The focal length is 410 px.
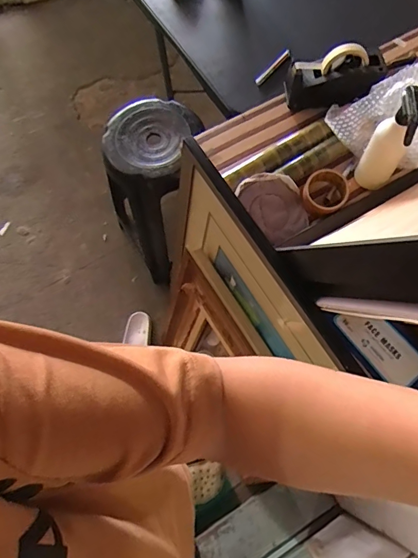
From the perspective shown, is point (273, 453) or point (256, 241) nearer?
point (273, 453)

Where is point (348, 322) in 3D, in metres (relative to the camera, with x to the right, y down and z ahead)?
(0.226, 0.070, 0.670)

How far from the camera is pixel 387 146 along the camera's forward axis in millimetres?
733

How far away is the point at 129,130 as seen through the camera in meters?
1.139

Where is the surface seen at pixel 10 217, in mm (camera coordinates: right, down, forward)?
(-808, -251, 1698)

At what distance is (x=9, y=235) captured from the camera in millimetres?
1695

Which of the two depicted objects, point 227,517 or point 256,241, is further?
point 227,517

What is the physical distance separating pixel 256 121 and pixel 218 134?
9.2 centimetres

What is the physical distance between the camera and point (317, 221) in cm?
80.6

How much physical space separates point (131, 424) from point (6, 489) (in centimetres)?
6.9

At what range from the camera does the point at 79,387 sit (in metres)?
0.235

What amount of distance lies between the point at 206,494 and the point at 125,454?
1202 mm

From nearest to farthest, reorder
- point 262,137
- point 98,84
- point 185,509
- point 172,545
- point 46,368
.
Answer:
point 46,368 → point 172,545 → point 185,509 → point 262,137 → point 98,84

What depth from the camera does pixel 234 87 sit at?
996mm

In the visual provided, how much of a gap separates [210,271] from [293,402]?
28.47 inches

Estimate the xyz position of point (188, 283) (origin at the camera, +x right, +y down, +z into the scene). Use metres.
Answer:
(-0.051, 0.009, 1.029)

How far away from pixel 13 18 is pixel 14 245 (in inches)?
49.92

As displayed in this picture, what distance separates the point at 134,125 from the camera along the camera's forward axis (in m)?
1.138

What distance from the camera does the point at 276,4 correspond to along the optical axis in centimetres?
110.1

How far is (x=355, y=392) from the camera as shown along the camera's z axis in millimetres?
247

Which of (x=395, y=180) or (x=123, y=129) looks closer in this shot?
(x=395, y=180)

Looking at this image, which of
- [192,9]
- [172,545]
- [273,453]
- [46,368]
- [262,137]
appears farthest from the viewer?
[192,9]

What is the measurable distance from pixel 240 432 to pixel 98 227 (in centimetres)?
146.3
